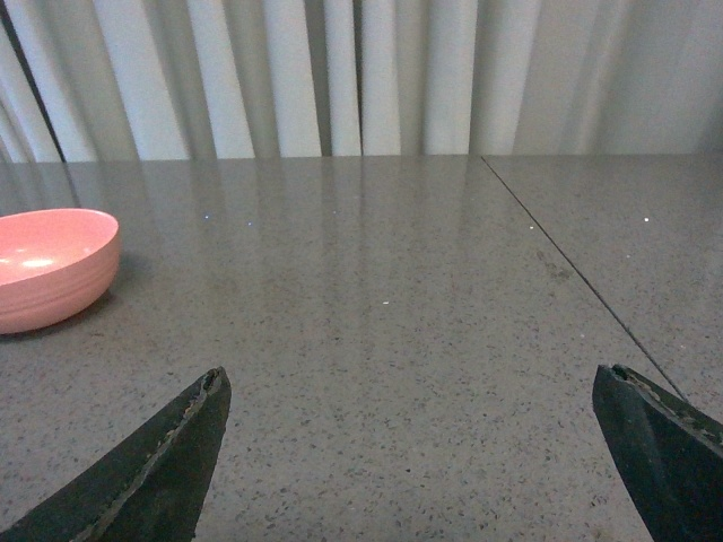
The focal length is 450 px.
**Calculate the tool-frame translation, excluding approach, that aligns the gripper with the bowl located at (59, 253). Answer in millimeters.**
left: 270 and down: 106

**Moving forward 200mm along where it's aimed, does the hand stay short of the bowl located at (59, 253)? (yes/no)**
Yes

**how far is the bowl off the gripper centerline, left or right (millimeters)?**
left: 270

